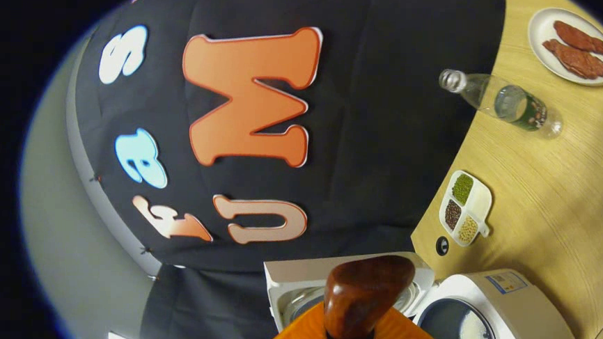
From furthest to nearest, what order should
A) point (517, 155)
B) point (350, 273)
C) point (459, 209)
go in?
point (459, 209) > point (517, 155) > point (350, 273)

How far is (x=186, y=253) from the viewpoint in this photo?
2.580 feet

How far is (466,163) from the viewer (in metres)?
0.423

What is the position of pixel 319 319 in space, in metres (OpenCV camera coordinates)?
(0.006, 0.090, 0.094)

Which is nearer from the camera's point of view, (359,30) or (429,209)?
(359,30)

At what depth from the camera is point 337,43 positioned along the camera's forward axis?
1.182 ft

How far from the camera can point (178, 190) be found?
0.596 m

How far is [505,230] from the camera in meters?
0.263

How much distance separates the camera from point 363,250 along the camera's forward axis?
68.1 cm

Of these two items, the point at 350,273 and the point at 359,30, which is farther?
the point at 359,30

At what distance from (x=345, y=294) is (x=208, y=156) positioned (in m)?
0.529

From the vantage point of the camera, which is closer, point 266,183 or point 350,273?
point 350,273

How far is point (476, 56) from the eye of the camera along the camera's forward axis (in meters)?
0.307

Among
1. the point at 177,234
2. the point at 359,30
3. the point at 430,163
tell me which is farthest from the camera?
the point at 177,234

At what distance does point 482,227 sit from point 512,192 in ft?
0.367

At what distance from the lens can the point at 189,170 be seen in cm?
55.4

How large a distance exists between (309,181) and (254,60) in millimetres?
346

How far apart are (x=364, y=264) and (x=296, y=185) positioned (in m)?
0.488

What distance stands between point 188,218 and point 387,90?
0.707 metres

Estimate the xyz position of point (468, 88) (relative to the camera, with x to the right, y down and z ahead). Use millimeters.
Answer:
(172, -110, 179)

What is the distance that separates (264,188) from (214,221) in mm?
228

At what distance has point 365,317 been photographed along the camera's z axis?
6.9 centimetres

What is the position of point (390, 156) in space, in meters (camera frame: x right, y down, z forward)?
(0.209, -0.040, 0.502)
